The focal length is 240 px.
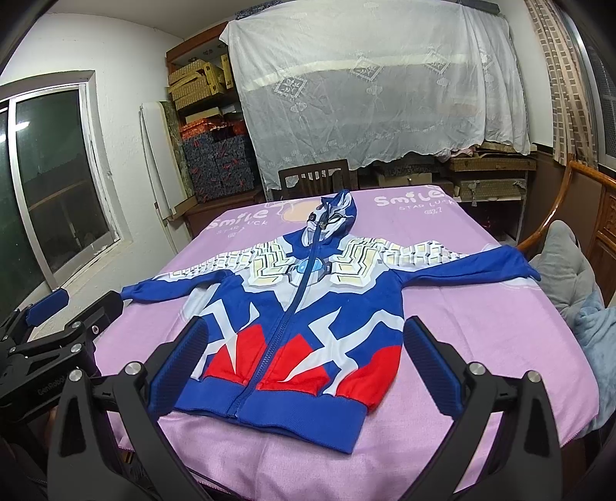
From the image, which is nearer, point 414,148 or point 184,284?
point 184,284

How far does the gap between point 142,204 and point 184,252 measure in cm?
91.7

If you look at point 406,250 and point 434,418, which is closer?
point 434,418

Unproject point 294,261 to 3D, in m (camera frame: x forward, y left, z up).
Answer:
(0.505, 0.024, -0.019)

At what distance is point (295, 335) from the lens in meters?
0.316

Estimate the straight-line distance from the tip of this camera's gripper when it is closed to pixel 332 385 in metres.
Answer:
0.153

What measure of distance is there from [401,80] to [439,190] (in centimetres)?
79.5

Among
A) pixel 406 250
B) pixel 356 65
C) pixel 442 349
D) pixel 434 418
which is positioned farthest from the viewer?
pixel 356 65

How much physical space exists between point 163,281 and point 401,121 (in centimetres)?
134.6

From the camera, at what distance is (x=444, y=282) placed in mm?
351

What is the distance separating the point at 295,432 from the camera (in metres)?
0.179

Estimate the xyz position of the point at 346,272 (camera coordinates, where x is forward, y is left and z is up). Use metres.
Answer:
(0.439, -0.076, -0.036)

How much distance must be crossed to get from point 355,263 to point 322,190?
0.910m

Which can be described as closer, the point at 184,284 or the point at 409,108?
the point at 184,284

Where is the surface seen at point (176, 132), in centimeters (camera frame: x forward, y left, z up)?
(143.2, 97.8, 91.2)

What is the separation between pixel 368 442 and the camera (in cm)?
17.2

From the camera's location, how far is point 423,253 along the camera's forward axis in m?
0.421

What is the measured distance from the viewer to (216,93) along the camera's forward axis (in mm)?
1284

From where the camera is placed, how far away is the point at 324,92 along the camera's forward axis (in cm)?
108.3

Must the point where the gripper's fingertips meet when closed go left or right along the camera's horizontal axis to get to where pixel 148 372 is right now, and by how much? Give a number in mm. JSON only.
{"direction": "left", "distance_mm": 58}

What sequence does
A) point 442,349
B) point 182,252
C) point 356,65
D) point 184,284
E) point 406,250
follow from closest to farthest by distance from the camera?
1. point 442,349
2. point 406,250
3. point 184,284
4. point 182,252
5. point 356,65

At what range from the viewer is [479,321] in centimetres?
26.4

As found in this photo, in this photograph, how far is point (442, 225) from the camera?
21.07 inches

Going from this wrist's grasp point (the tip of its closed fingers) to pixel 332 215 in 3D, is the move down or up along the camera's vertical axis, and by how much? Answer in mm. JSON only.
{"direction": "up", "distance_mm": 140}

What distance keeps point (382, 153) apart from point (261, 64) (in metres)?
0.889

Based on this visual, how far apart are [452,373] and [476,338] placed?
26.3cm

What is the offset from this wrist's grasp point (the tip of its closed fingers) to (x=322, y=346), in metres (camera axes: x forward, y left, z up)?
(0.163, -0.021, -0.085)
